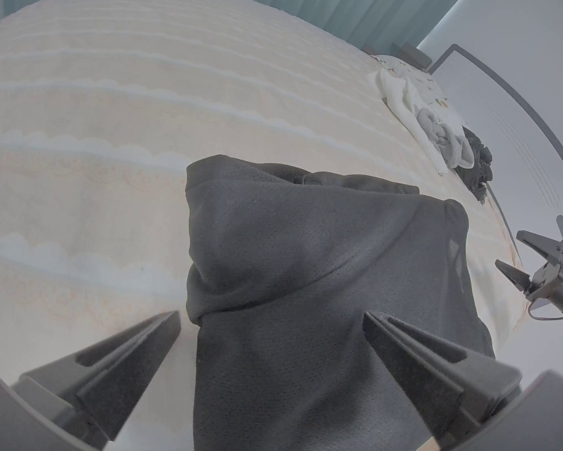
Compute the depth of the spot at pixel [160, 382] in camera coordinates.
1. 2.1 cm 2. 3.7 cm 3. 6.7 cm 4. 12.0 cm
3

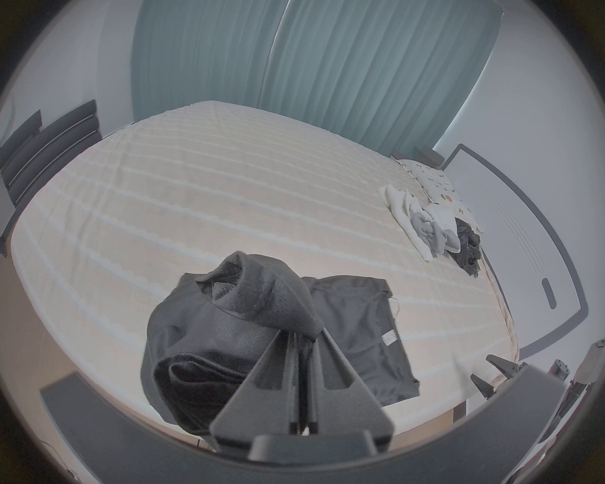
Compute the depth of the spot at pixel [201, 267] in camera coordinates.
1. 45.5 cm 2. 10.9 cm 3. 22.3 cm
3

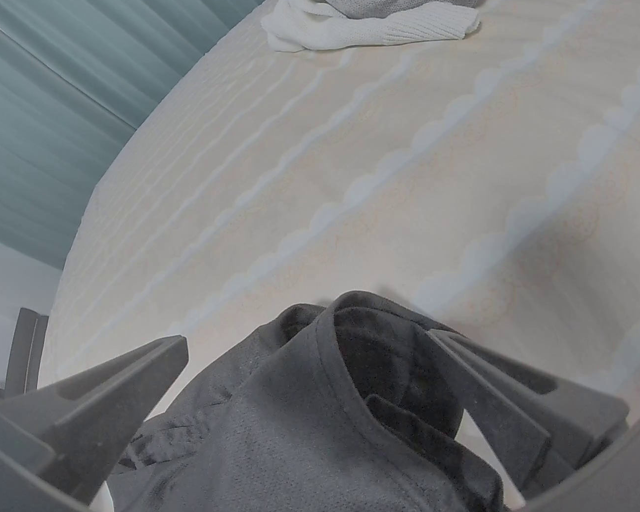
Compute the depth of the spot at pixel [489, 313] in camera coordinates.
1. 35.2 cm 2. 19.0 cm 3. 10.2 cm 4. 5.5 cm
3

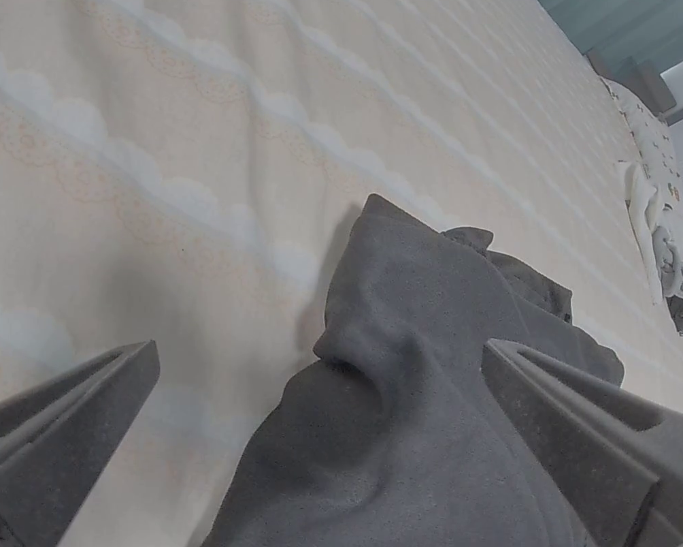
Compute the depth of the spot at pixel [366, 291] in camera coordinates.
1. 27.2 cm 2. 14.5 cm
2

